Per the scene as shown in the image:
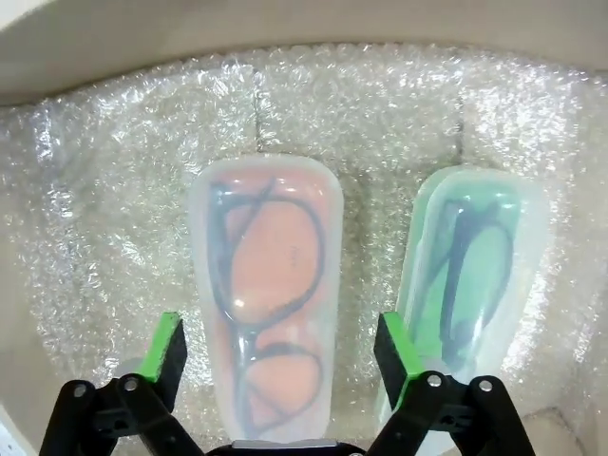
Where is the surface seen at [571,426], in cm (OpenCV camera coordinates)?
(20.1, 14.4, 17.2)

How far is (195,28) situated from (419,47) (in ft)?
0.297

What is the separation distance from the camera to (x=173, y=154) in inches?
5.89

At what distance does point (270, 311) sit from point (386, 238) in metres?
0.065

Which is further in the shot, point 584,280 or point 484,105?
point 584,280

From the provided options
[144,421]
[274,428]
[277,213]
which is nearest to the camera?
[144,421]

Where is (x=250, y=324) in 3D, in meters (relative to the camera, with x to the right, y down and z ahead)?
(-0.027, 0.045, 0.166)

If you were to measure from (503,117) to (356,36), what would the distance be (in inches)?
3.04

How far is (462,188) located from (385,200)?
0.117 feet

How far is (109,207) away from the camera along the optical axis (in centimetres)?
16.1

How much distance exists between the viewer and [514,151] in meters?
0.140

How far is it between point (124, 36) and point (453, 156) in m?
0.140

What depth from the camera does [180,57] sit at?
0.122 m

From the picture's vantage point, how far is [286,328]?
6.55 inches

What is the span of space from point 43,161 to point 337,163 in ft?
0.508

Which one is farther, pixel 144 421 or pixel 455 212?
pixel 455 212

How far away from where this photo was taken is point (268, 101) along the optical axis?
0.138m

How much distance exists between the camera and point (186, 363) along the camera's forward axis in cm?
19.5

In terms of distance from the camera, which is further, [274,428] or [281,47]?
[274,428]

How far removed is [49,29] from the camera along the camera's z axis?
0.064 m

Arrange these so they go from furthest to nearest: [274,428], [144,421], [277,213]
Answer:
1. [274,428]
2. [277,213]
3. [144,421]

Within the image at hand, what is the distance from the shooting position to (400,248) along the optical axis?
162 mm

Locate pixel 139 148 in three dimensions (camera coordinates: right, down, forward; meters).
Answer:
(-0.079, -0.041, 0.149)
